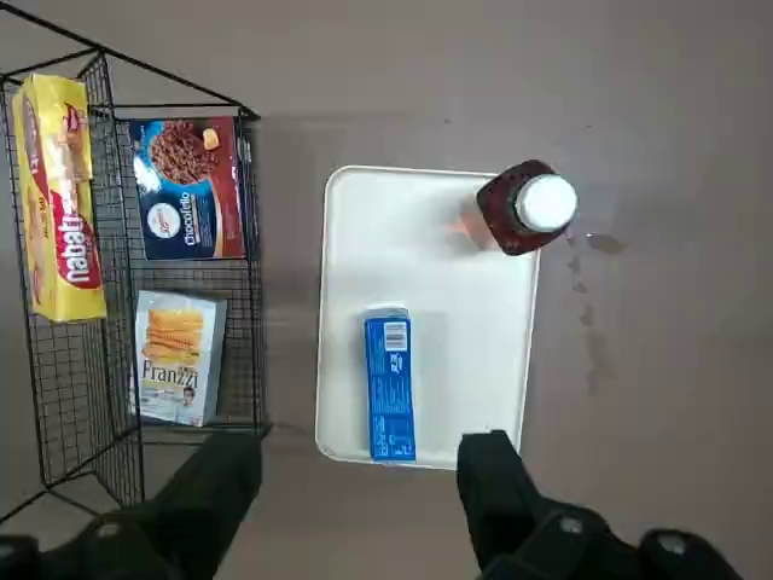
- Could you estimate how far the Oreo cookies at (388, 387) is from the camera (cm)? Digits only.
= 55
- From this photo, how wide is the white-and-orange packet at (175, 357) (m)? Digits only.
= 0.10
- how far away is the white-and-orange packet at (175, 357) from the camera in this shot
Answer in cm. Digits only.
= 56
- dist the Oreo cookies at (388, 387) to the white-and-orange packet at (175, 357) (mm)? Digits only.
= 259
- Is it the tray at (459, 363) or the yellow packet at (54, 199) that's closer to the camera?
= yellow packet
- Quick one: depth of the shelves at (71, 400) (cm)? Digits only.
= 62
